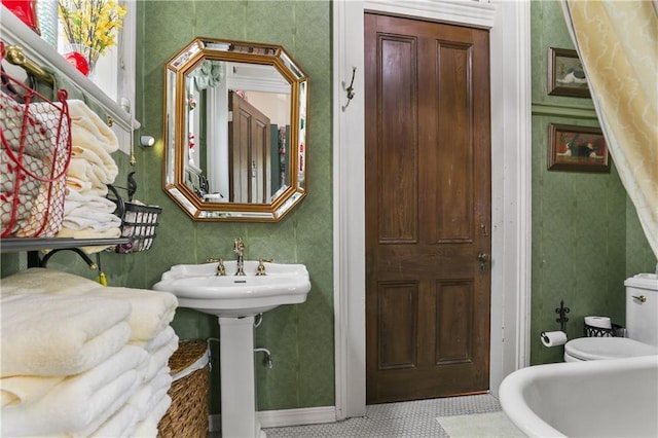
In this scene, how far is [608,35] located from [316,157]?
4.37ft

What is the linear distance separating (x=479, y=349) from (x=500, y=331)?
176 millimetres

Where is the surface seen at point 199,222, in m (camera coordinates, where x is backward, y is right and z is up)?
(-1.87, -0.67, -0.02)

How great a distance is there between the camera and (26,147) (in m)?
0.63

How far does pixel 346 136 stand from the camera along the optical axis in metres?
2.00

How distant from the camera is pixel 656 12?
85 cm

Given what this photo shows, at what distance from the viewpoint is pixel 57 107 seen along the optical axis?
688mm

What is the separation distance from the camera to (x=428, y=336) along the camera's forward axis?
224cm

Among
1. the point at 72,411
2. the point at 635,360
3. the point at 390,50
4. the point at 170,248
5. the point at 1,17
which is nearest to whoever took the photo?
the point at 72,411

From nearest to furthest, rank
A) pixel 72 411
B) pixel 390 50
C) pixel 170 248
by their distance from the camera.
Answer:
pixel 72 411, pixel 170 248, pixel 390 50

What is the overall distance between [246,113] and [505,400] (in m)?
1.70

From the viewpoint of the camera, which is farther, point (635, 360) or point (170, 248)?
point (170, 248)

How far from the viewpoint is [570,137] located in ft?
7.47

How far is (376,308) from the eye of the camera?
2154mm

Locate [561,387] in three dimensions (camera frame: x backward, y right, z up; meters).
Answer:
(-1.11, 0.72, -0.52)

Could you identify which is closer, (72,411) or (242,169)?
(72,411)

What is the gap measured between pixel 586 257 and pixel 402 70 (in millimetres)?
1686

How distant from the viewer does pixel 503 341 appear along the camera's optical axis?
2.24 metres

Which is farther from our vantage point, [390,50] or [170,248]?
[390,50]

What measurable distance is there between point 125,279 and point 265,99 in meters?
1.13

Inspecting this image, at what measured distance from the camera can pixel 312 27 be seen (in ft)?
6.47

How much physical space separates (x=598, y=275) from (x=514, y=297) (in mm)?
631

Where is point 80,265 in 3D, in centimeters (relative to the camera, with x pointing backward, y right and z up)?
(-117, -81, -15)
